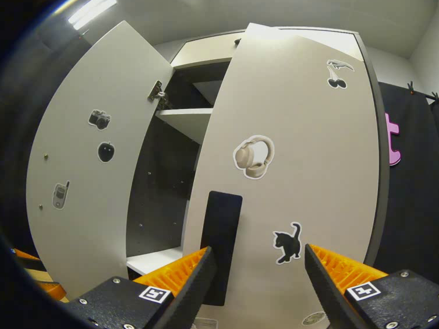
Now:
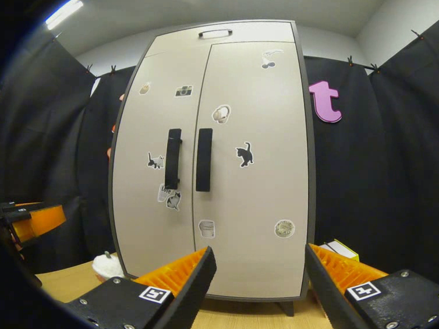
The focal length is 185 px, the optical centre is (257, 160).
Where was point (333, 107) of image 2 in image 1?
[393, 146]
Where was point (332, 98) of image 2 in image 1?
[392, 134]
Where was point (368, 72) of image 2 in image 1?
[429, 102]
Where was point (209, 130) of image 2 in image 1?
[231, 193]
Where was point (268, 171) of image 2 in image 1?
hidden
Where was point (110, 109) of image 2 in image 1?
hidden
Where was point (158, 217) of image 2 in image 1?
hidden
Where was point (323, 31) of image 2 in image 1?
[375, 52]
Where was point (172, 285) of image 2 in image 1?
on the gripper
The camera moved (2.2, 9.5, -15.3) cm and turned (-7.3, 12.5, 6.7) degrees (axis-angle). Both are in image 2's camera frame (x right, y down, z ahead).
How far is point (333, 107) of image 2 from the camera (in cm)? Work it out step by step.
Match in image 1: (393, 146)
Lens distortion: too large to triangulate
Estimated depth ≈ 91.4 cm
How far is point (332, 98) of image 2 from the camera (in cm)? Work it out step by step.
Match in image 1: (392, 134)
Lens distortion: too large to triangulate
Estimated depth ≈ 92.3 cm
